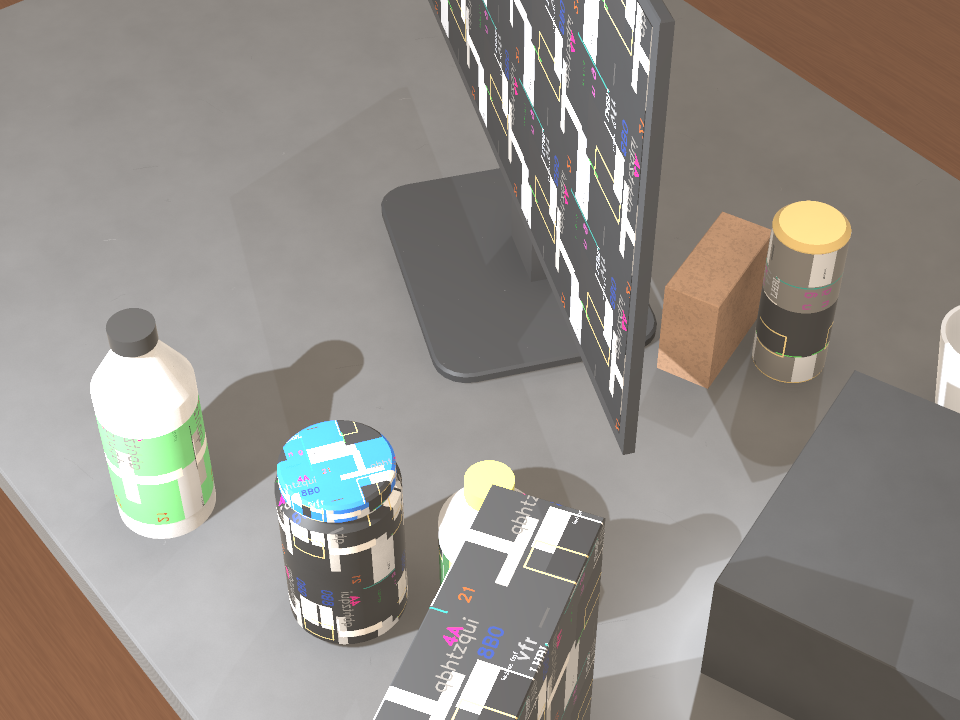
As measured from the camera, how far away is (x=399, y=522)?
1034mm

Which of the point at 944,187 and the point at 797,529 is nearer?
the point at 797,529

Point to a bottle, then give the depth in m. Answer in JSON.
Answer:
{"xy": [152, 430], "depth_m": 1.070}

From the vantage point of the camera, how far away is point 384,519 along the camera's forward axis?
101.1cm

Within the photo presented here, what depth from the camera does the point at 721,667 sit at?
1055 millimetres

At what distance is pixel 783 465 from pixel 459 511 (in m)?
0.28

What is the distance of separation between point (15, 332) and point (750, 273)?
54.2 cm

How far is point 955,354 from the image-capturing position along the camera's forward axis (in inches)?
45.38

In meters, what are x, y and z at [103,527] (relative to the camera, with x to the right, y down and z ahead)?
(-0.252, 0.112, 1.153)

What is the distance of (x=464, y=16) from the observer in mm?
1307

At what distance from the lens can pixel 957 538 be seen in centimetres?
102.6

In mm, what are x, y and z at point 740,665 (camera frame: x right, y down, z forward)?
(158, 185, 1042)

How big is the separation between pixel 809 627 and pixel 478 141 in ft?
1.95

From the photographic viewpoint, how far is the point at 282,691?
106.3 centimetres

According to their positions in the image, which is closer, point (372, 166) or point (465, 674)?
point (465, 674)

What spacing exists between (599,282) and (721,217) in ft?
0.69

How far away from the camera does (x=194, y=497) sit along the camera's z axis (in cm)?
113.2

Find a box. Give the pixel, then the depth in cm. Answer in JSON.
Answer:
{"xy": [713, 300], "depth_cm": 118.3}
